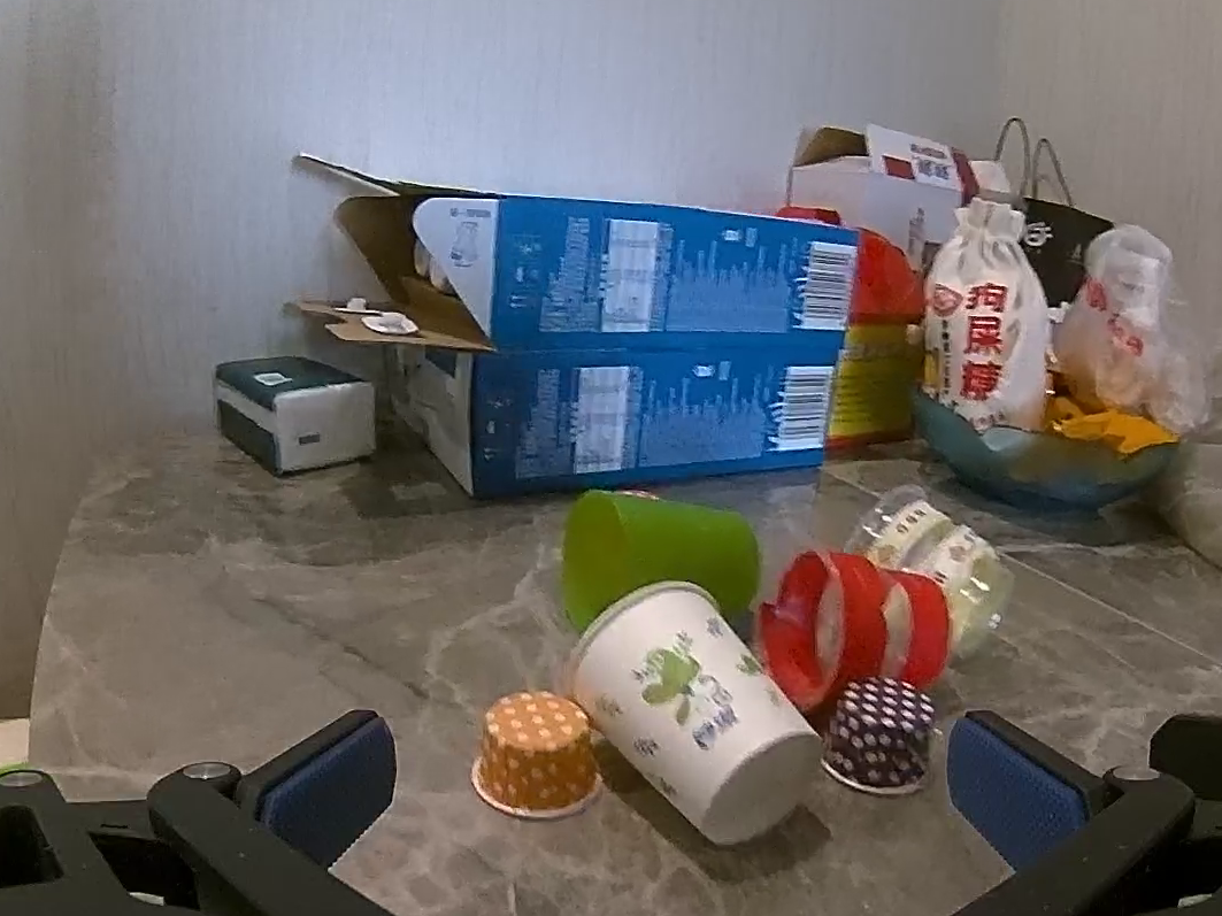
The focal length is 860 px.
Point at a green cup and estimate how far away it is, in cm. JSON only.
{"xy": [659, 547], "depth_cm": 39.2}
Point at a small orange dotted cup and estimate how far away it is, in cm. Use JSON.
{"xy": [538, 754], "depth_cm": 29.1}
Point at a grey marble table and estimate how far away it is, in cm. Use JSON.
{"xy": [233, 605], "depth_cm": 41.3}
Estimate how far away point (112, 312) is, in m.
0.600
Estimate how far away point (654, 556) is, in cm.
39.1
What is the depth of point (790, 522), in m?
0.601
